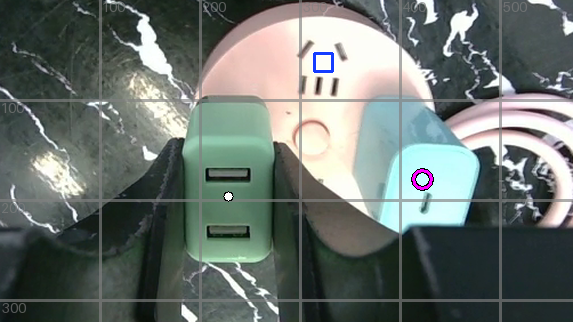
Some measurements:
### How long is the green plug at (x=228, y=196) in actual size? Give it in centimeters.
Best guess, 4.9 centimeters.

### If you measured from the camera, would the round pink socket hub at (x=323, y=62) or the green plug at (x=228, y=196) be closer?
The green plug is closer.

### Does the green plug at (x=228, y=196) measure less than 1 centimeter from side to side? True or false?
false

